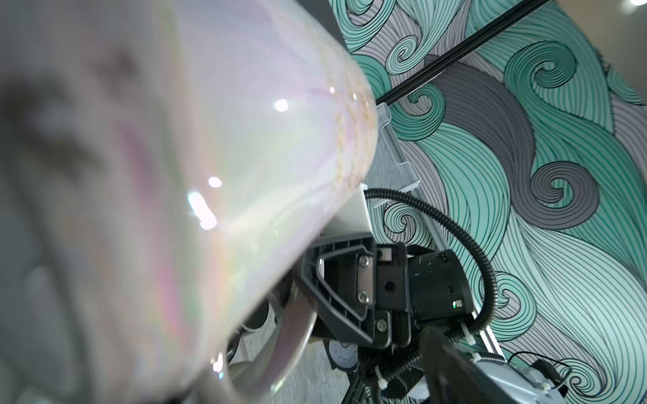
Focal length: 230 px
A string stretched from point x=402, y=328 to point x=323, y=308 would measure 7 centimetres.
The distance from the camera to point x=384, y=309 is 15 centimetres.
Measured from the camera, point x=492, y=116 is 67 centimetres away.
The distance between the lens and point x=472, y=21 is 64 centimetres.
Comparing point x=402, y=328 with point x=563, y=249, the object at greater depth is point x=563, y=249.
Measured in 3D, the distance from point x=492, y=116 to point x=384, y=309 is 76 centimetres.
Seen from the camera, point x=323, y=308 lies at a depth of 12 centimetres.
